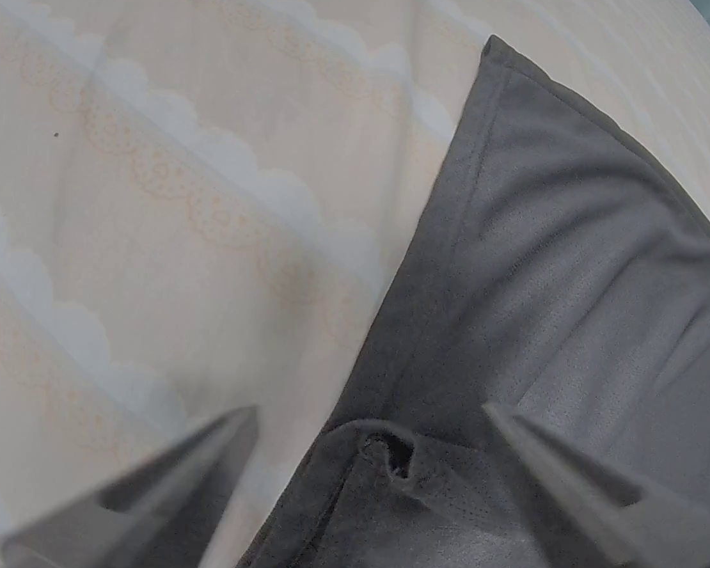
Find the distance between the spot at x=404, y=72 and the camera. Use centimetres. No need to be exact.
Answer: 13 centimeters.
Is the spot at x=334, y=211 further back in the scene than the spot at x=481, y=92?
Answer: No.
Looking from the camera, how much further away is the spot at x=618, y=291 than the spot at x=80, y=171 in centimetres? No need to be exact.
Answer: 4 centimeters.
How far does the camera sit from the spot at x=277, y=66 in centimetres? No need to be exact.
Answer: 12 centimeters.
depth of the spot at x=69, y=203
Use centimetres. No need to be exact.
Answer: 9 centimeters.
How far is the spot at x=334, y=211 from the spot at x=277, y=66 in centimetres? No need to be exact.
Answer: 7 centimeters.
